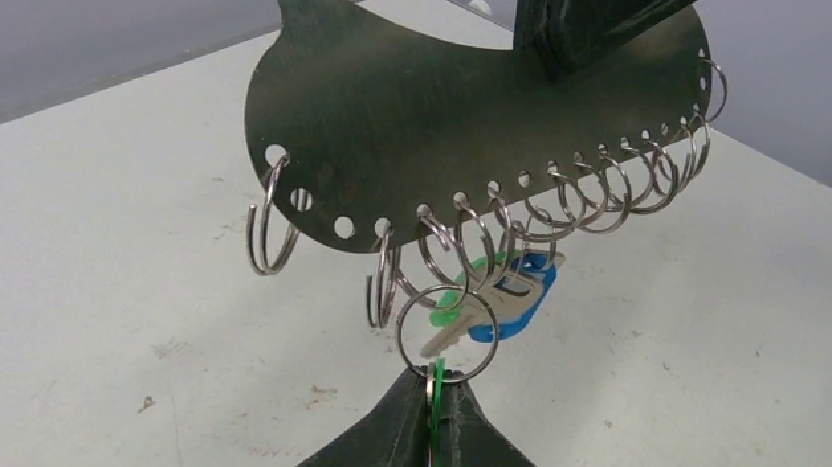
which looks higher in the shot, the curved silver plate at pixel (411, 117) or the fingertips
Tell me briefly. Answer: In the shot, the curved silver plate at pixel (411, 117) appears higher than the fingertips.
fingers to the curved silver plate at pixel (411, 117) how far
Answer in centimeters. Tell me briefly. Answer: My estimate: 6.6 centimetres.
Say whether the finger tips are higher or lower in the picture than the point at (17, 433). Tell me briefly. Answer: In the picture, the finger tips appear higher than the point at (17, 433).
